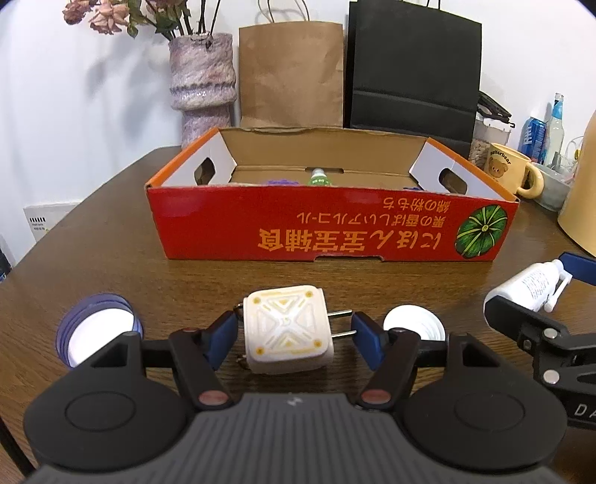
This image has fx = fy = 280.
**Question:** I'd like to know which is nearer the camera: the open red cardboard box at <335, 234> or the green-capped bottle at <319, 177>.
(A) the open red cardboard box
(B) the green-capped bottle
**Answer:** (A) the open red cardboard box

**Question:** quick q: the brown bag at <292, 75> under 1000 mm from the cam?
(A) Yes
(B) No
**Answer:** (A) Yes

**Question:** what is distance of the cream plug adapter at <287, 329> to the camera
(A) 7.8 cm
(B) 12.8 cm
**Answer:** (B) 12.8 cm

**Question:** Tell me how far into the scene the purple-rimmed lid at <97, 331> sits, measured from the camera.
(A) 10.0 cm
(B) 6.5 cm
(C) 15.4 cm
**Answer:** (C) 15.4 cm

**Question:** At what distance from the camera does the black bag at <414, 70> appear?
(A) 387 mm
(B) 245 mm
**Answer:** (A) 387 mm

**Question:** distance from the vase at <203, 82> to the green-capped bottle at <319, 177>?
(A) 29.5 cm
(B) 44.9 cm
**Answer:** (A) 29.5 cm

